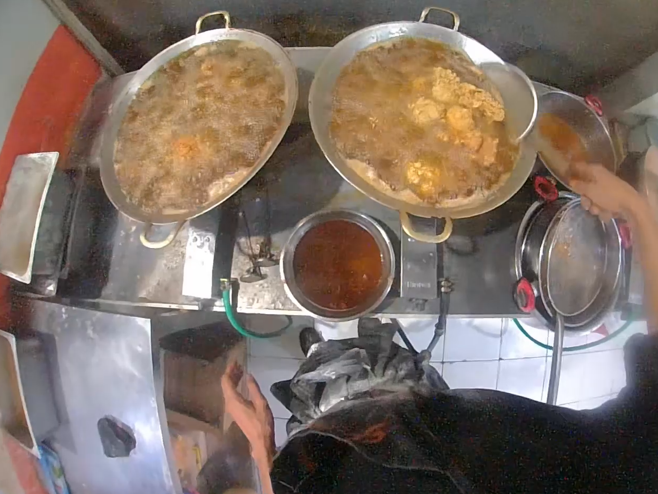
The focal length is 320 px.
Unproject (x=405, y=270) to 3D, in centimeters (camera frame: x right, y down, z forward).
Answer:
(17.7, 5.3, 72.8)

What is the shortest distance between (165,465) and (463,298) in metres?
0.87

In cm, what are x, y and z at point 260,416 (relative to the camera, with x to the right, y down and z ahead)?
(-12.7, 27.8, 48.2)

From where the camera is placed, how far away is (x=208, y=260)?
2.475ft

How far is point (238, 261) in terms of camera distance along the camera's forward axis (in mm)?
821

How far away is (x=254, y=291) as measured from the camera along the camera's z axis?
0.80 meters

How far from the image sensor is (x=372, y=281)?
2.467 ft

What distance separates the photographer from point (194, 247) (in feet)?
2.48

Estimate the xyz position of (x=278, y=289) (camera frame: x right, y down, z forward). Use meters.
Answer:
(-0.127, 0.103, 0.799)

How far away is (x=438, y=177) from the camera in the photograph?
58.4cm

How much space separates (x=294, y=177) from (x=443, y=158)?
42.1 cm

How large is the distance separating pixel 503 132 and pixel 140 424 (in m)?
1.05

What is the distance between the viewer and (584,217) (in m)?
0.68

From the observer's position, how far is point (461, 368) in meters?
1.42

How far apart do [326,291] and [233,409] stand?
0.36 metres

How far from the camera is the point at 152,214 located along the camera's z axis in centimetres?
59.4
